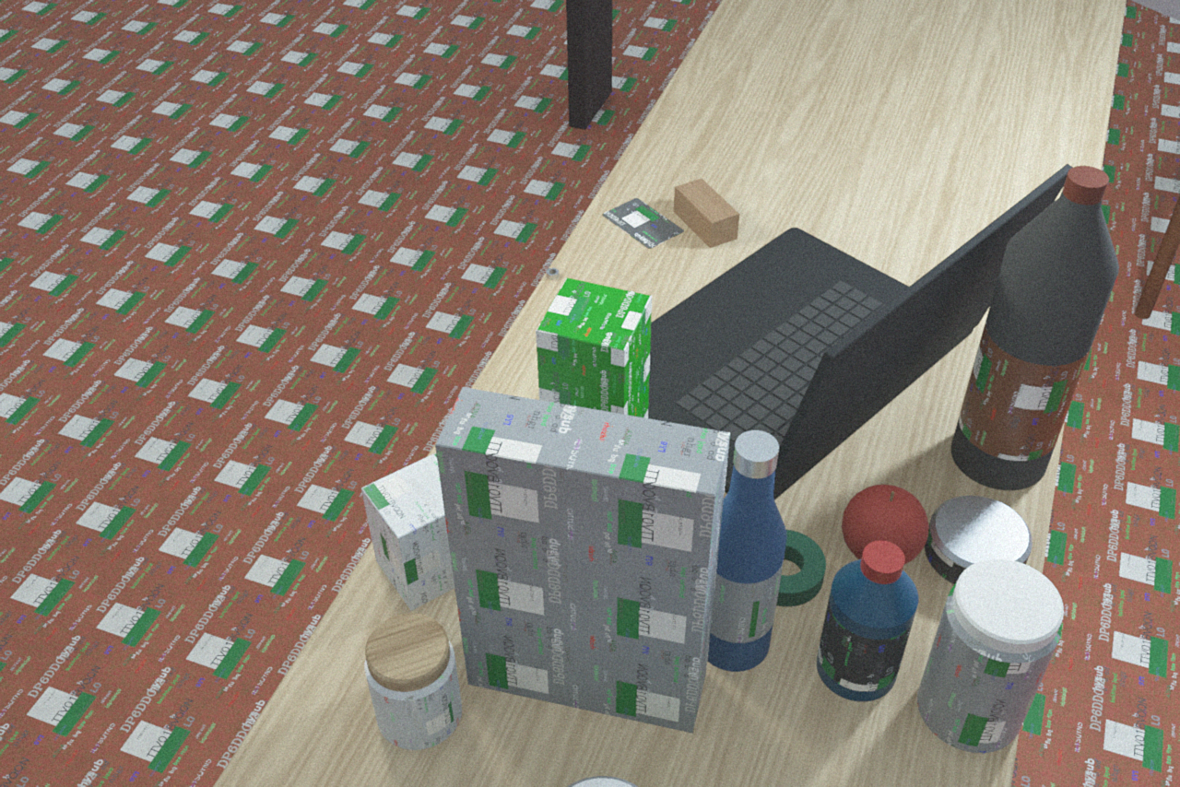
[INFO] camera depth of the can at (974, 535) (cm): 104.8
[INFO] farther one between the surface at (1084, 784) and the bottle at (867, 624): surface at (1084, 784)
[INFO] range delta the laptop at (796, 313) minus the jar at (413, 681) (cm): 41.0
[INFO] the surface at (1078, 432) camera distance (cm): 205.2
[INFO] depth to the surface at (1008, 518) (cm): 106.2
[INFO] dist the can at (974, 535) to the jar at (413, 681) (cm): 48.8
